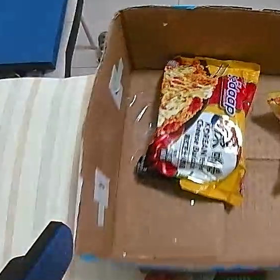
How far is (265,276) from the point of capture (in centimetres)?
30.2

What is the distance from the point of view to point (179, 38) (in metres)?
0.35

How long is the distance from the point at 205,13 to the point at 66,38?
24.27 inches

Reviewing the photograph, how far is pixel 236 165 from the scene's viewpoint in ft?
1.03

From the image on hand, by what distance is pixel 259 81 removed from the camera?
0.38 m

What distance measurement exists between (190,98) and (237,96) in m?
0.05

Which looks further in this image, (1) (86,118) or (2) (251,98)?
(2) (251,98)

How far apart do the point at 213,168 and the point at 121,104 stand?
5.33 inches

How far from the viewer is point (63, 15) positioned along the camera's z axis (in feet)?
2.59

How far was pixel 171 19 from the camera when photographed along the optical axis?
1.061 feet

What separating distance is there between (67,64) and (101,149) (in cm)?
57.0

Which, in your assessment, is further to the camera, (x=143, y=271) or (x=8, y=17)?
(x=8, y=17)

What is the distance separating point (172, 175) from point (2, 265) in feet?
0.81

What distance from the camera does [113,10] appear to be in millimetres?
1421

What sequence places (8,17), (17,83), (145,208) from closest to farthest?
(145,208) < (17,83) < (8,17)

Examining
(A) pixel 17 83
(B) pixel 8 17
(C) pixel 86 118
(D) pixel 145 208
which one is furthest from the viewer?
(B) pixel 8 17

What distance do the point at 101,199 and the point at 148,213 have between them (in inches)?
2.50

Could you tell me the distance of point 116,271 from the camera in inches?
12.97

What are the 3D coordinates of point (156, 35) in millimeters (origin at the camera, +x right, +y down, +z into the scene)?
(18, -121, 348)

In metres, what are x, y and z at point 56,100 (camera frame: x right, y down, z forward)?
(-0.118, -0.055, 0.423)

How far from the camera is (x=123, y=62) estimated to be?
367mm

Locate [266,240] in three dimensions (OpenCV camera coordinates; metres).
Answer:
(0.138, 0.114, 0.311)
